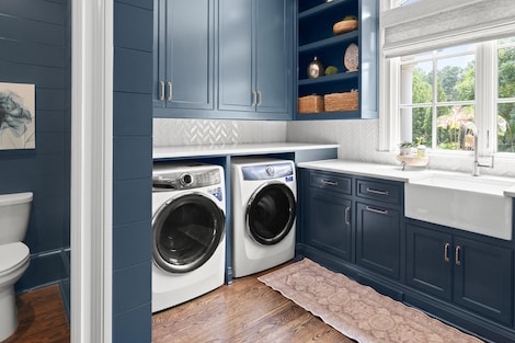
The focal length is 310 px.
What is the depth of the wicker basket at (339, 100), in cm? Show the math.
Edges: (323, 102), (358, 100)
Actual span ≈ 33.9 cm
Span in pixels = √((358 - 323)² + (102 - 100)²) = 35 px
Depth = focal length · actual span / span in pixels = 310 · 33.9 / 35 = 300.3 cm
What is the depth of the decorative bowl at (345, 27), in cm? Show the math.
Edges: (332, 29), (358, 23)
Actual span ≈ 24.7 cm
Span in pixels = √((358 - 332)² + (29 - 23)²) = 27 px
Depth = focal length · actual span / span in pixels = 310 · 24.7 / 27 = 283.6 cm
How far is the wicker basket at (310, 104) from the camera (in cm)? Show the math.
Edges: (297, 104), (324, 104)
Actual span ≈ 27.6 cm
Span in pixels = 324 - 297 = 27 px
Depth = focal length · actual span / span in pixels = 310 · 27.6 / 27 = 316.9 cm
